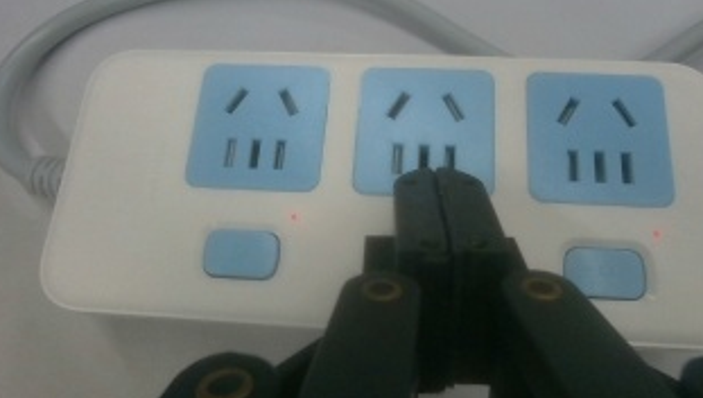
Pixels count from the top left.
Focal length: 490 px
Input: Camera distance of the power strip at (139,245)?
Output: The power strip at (139,245) sits about 123 millimetres away.
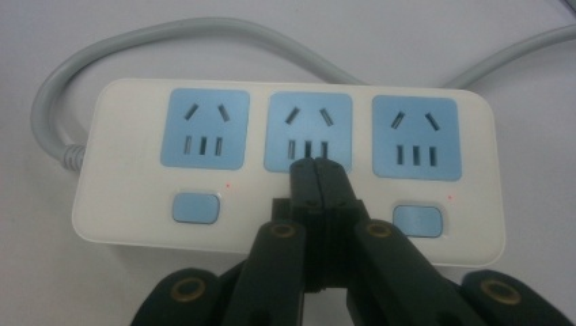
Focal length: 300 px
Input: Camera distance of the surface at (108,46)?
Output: The surface at (108,46) sits about 163 millimetres away.
